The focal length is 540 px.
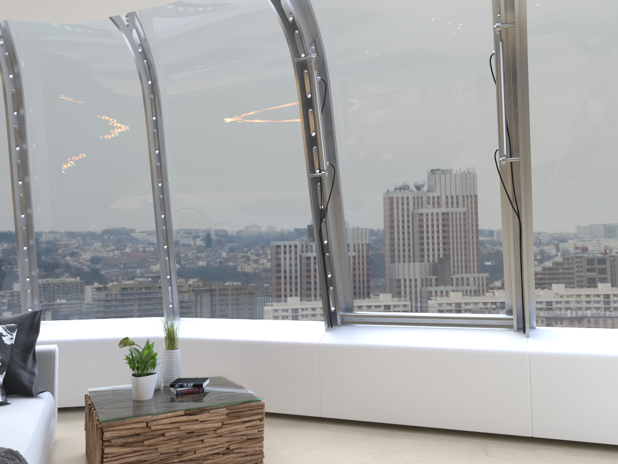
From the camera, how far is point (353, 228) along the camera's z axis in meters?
4.48

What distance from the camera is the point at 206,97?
15.3 ft

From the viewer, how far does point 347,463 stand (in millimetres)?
3365

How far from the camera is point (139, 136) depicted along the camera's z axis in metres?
4.89

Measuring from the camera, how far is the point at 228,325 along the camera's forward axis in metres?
4.81

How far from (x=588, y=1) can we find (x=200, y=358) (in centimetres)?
396

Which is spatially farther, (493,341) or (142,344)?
(142,344)

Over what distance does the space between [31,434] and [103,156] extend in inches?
110

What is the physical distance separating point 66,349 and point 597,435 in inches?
164

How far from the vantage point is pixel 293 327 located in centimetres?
459

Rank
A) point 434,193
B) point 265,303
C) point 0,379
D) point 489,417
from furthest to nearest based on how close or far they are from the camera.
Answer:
point 265,303 → point 434,193 → point 489,417 → point 0,379

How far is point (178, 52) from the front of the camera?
177 inches

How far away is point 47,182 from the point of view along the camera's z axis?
15.9ft

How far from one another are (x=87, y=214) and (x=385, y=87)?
294cm

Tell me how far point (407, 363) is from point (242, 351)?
1.38 metres

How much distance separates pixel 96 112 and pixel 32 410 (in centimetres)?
270

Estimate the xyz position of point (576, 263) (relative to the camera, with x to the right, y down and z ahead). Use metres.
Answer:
(1.97, 0.23, 3.95)

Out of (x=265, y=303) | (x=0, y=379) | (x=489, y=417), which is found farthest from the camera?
(x=265, y=303)

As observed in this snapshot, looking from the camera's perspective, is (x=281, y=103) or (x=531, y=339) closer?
(x=531, y=339)

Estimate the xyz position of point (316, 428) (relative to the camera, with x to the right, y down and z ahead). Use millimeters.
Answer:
(58, 1502, 4104)

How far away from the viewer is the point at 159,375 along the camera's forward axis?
3624 millimetres

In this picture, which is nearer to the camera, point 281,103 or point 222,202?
point 281,103

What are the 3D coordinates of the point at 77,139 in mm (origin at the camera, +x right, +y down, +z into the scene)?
(-2075, -830, 4798)
